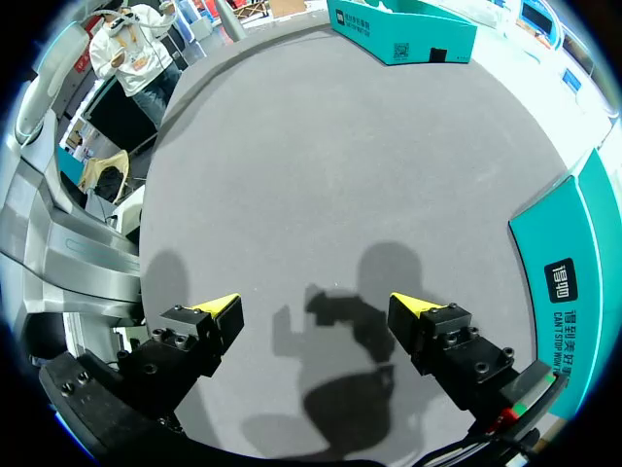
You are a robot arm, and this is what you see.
**Question:** How far does the surface at (190, 169) lie from the point of view of this shot?
**Answer:** ~333 mm

**Question:** Which one is deeper in the image, the surface at (357, 192) or the surface at (357, 108)?
**Answer:** the surface at (357, 108)

**Question:** ok so the surface at (417, 175) and the surface at (351, 302), which one is further away from the camera in this shot
**Answer:** the surface at (417, 175)

**Question:** What's the camera depth reading for the surface at (408, 123)?
**Answer:** ~279 mm

